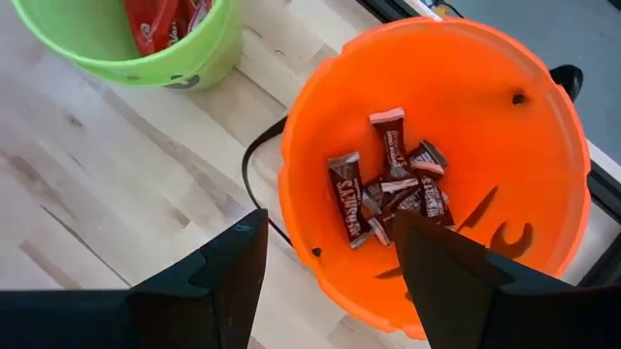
What left-right and up-down translation of the end effector aligns it with the thin black handle at (x=568, y=77), leaving depth alone? In cm, please. Return JSON. Use signs: + is right and up. Answer: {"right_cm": 22.2, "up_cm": 3.8}
In the wrist camera image, what side-to-side and up-down translation aligns the tool tip with the orange bucket at (x=447, y=69)? In cm, please. Return JSON. Count right and up as positive. Answer: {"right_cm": 8.4, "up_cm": 4.6}
tcp to the dark brown candy bar at (x=400, y=179) along the approach axis, how far
In cm, please. Return JSON. Answer: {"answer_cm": 16.9}
What forward advance puts the fingertips level with the lime green bucket at (x=81, y=27)? In cm, please. Return JSON. Answer: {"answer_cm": 17.1}
